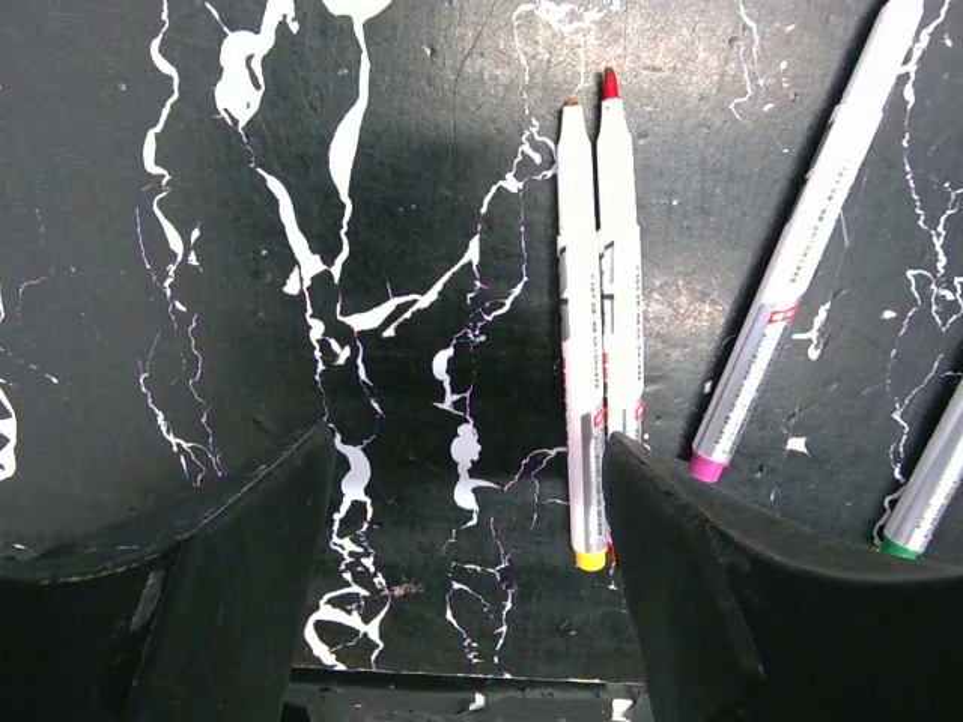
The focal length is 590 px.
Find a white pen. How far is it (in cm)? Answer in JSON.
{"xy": [858, 116], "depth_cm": 13.3}
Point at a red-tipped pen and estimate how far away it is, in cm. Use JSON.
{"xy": [610, 83], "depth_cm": 13.4}
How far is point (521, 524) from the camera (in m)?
0.181
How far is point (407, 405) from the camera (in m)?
0.167
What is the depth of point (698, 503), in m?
0.090
